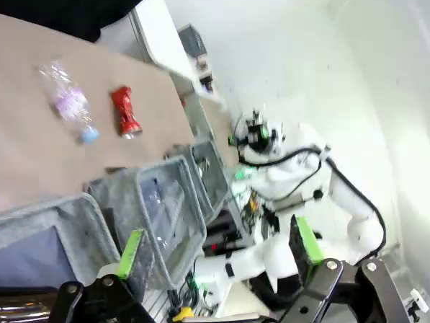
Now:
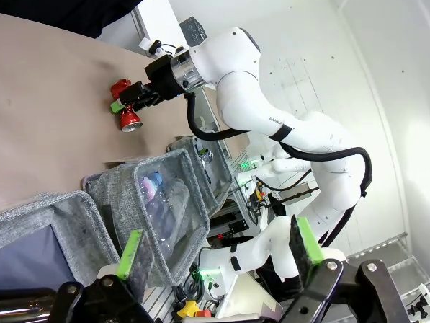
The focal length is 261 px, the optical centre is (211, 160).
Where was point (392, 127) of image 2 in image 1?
[386, 138]
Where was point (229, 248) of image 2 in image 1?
[224, 255]
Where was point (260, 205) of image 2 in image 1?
[254, 216]
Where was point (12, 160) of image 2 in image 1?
[18, 161]
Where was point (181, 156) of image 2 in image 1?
[179, 163]
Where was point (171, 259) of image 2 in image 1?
[169, 264]
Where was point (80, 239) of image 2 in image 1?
[82, 240]
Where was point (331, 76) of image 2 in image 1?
[326, 87]
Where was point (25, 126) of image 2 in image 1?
[31, 129]
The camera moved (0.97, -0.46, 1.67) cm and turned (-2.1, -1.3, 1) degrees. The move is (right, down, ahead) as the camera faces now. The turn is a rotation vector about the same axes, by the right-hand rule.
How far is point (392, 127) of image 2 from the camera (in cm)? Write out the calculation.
In image 1: (386, 138)
Lens distortion: too large to triangulate
Depth by eye ≈ 287.2 cm
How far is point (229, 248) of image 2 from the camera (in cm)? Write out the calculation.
In image 1: (224, 255)
Lens distortion: too large to triangulate
Depth by eye ≈ 94.3 cm
